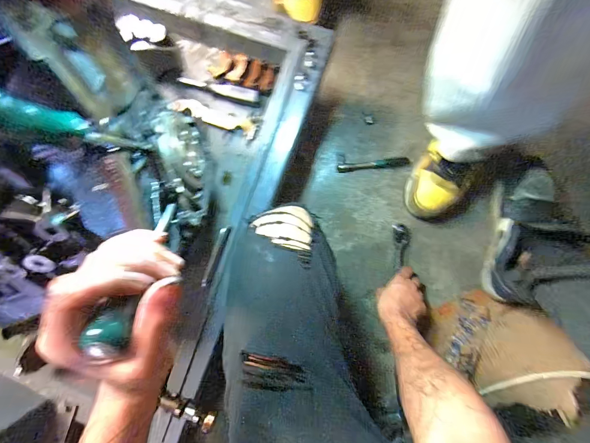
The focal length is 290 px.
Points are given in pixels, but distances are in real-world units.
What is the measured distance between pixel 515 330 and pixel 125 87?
2.412 feet

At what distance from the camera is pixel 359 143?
0.606 metres

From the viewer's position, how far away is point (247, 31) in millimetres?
460

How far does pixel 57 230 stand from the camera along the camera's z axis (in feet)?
0.825

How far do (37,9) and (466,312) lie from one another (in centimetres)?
71.7

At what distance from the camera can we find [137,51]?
1.589 ft

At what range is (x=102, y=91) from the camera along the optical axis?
0.800 feet

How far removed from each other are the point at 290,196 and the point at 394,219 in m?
0.225

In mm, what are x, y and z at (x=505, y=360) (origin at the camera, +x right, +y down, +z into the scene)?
(422, 279, 590)

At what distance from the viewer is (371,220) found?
623mm

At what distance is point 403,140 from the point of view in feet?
1.978

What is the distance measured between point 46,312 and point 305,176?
1.711 ft

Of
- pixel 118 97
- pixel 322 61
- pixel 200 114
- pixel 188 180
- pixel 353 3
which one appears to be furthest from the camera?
pixel 353 3

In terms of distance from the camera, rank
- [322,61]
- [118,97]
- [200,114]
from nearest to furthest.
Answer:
[118,97]
[322,61]
[200,114]

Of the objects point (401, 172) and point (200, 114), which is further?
point (401, 172)

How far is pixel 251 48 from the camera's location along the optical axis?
47.0 centimetres

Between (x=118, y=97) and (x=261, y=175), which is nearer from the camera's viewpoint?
(x=118, y=97)

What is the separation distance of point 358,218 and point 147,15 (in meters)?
0.527

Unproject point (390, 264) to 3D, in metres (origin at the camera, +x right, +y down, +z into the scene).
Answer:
(0.198, 0.089, 0.607)

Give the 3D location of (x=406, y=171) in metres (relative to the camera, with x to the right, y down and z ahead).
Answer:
(0.225, -0.100, 0.593)

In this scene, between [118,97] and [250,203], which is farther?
[250,203]

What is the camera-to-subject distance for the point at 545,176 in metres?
0.511

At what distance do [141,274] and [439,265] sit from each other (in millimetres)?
572
